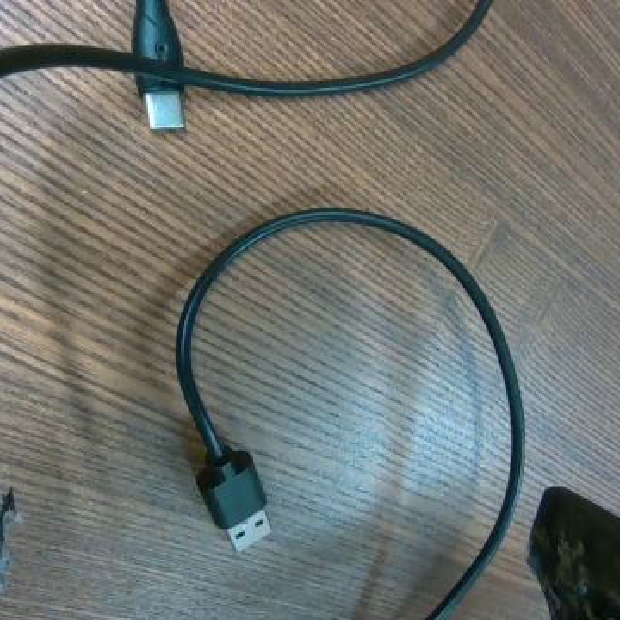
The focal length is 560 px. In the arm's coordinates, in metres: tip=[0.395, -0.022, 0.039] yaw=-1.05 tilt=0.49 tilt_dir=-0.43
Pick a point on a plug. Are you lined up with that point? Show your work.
Plug: at (229, 483)
Going straight down, the gripper lands at: (194, 415)
Gap right in the image ≈ 0.008 m
Gap up in the image ≈ -0.018 m
Image right, in the arm's axes = (cos(yaw), sin(yaw)) = (cos(-1.05), sin(-1.05)) = (0.498, -0.867)
Image up, in the arm's axes = (-sin(yaw), cos(yaw)) = (0.867, 0.498)
Move = gap right × image right + gap up × image up = 0.008 × (0.498, -0.867) + (-0.018) × (0.867, 0.498) = (-0.012, -0.016) m
Target = tip + move = (0.395, -0.022) + (-0.012, -0.016) = (0.383, -0.038) m
Distance to move = √((-0.012)² + (-0.016)²) = 0.02000 m
Lined up (within 0.02 m)? 0.02000 ≥ 0.02, so no
